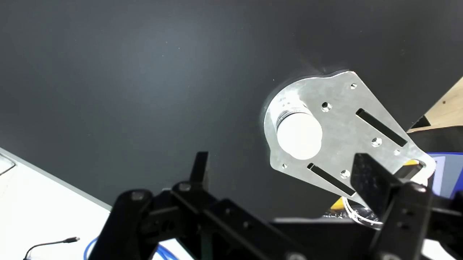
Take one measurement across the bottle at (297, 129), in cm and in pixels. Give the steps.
True size ≈ 5.6 cm
Edge pixels: (276, 129), (322, 129)
Size in the image = 322 - 276 = 46 px
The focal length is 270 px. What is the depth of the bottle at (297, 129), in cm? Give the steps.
Distance = focal length · true size / size in the image = 270 · 5.6 / 46 = 32.9 cm
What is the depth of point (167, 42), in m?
0.392
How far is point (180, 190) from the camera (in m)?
0.113
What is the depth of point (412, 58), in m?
0.383
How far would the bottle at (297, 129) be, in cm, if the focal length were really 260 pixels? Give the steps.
Distance = focal length · true size / size in the image = 260 · 5.6 / 46 = 31.7 cm
